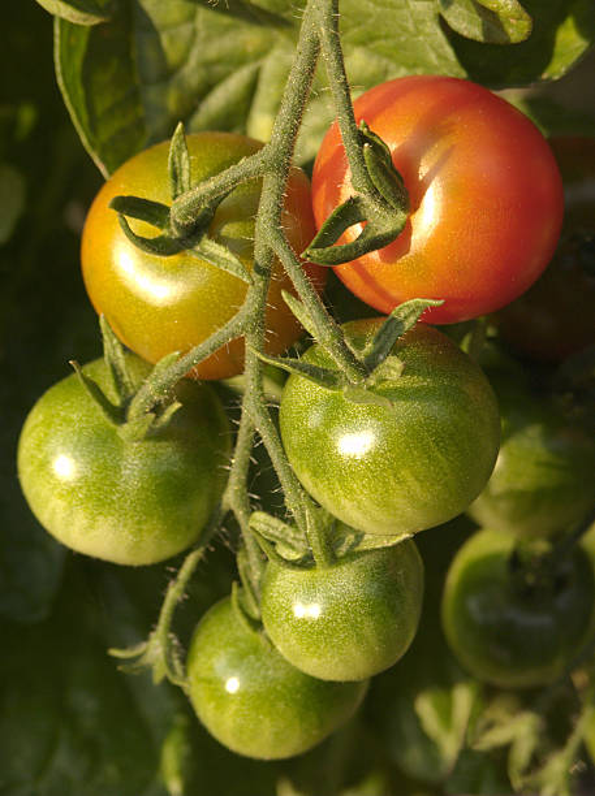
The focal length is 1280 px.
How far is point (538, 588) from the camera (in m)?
0.435
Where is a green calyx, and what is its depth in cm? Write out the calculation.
Position in the image: (300, 548)
Edges: (254, 536), (409, 537)
Size in pixels = √((409 − 254)² + (537 − 536)²) = 155 px
True size ≈ 4.0 cm
Depth = focal length × true size / size in pixels = 1280 × 4.0 / 155 = 33.0 cm
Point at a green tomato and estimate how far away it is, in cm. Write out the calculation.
Position in the image: (395, 436)
Edges: (290, 462), (496, 410)
Size in pixels = √((496 − 290)² + (462 − 410)²) = 212 px
True size ≈ 5.0 cm
Depth = focal length × true size / size in pixels = 1280 × 5.0 / 212 = 30.2 cm
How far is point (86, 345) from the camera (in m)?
0.475
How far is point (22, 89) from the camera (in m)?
0.476
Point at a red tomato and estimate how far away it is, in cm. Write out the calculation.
Position in the image: (451, 198)
Edges: (414, 76), (484, 312)
Size in pixels = √((484 − 414)² + (312 − 76)²) = 246 px
True size ≈ 6.0 cm
Depth = focal length × true size / size in pixels = 1280 × 6.0 / 246 = 31.2 cm
